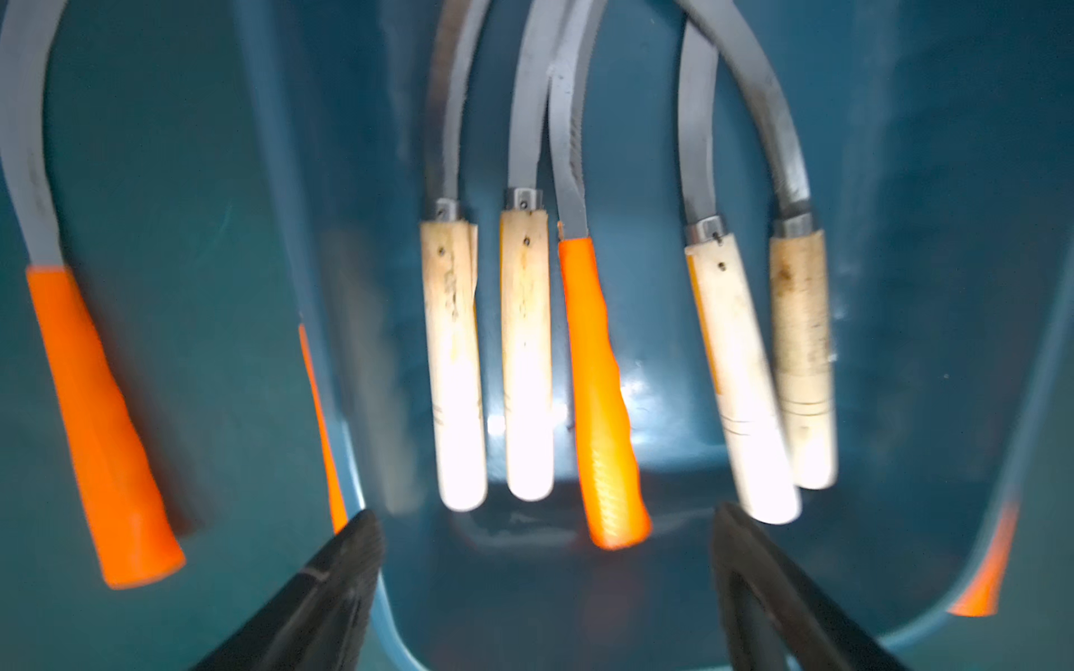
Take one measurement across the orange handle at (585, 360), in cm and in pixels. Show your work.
True size: about 14.4 cm
Edge pixels: (561, 242), (624, 546)
Apparent size = sqrt((624 - 561)^2 + (546 - 242)^2) = 310 px
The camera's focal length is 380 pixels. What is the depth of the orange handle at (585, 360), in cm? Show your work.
Distance from the camera = focal length * true size / apparent size = 380 * 14.4 / 310 = 17.7 cm
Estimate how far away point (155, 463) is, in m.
0.193
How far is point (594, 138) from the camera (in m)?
0.165
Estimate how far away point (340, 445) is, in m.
0.124
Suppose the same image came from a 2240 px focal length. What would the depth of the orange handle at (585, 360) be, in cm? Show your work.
Distance from the camera = focal length * true size / apparent size = 2240 * 14.4 / 310 = 104.1 cm
